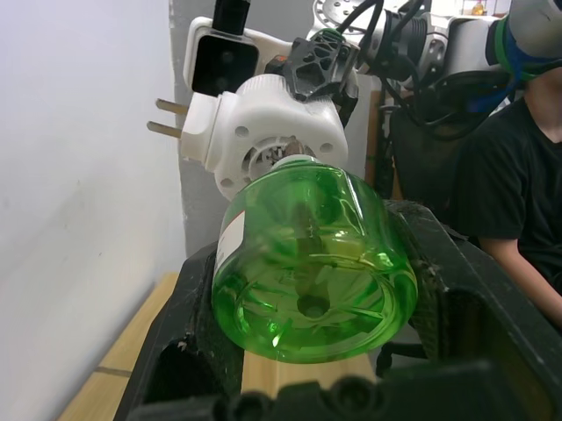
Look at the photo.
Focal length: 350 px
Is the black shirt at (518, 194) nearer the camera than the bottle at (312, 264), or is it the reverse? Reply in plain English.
Of the black shirt at (518, 194) and the bottle at (312, 264), the one in front from the camera's view is the bottle.
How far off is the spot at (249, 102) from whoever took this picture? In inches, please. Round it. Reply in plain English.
Looking through the camera, the spot at (249, 102) is about 5 inches away.
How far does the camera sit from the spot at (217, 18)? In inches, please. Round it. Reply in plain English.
The distance between the camera and the spot at (217, 18) comes out to 8 inches.
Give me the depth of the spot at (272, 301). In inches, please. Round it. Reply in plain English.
In camera coordinates, the spot at (272, 301) has a depth of 3 inches.
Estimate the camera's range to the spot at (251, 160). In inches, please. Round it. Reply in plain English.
Looking through the camera, the spot at (251, 160) is about 6 inches away.
